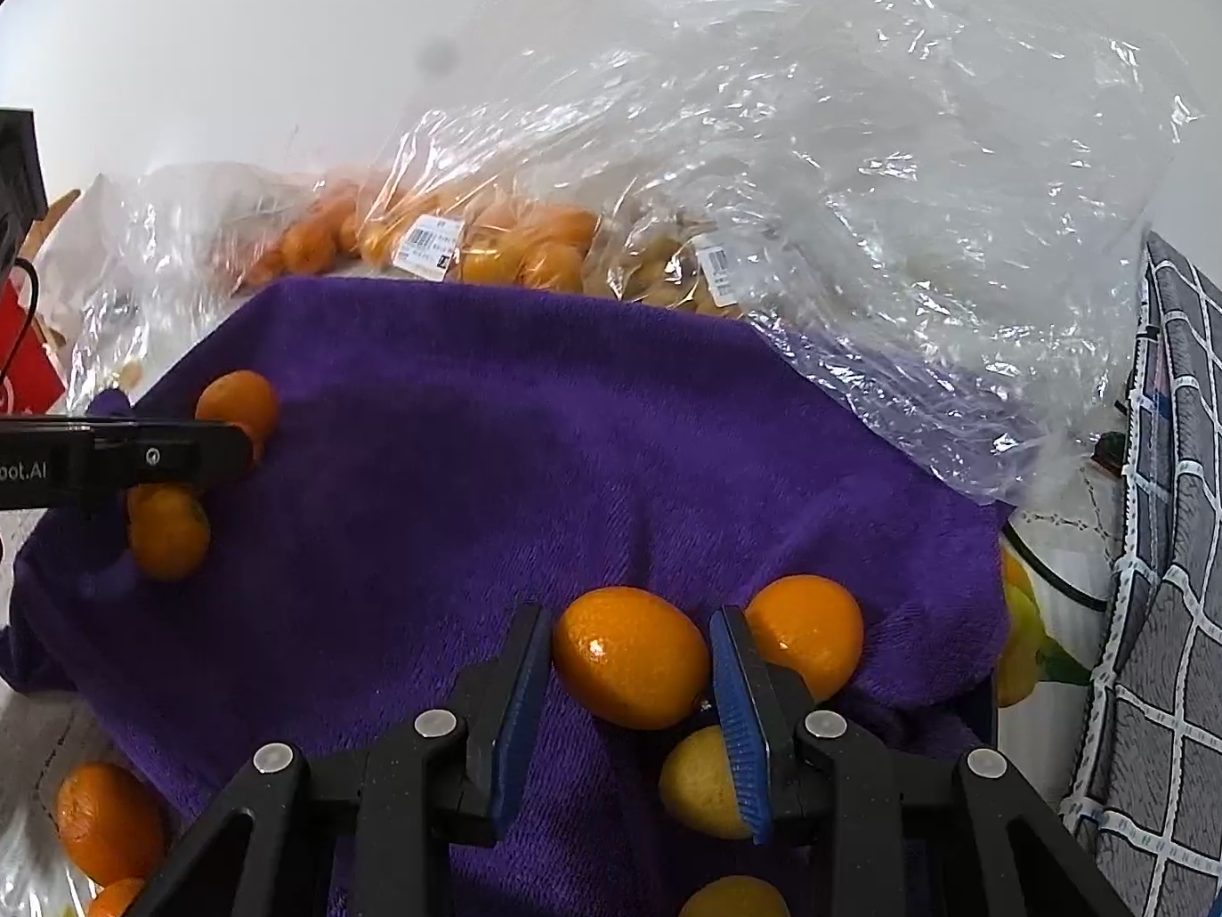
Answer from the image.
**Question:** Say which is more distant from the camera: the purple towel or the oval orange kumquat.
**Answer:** The purple towel is farther.

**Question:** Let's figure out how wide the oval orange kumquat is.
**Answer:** 0.035 meters, roughly.

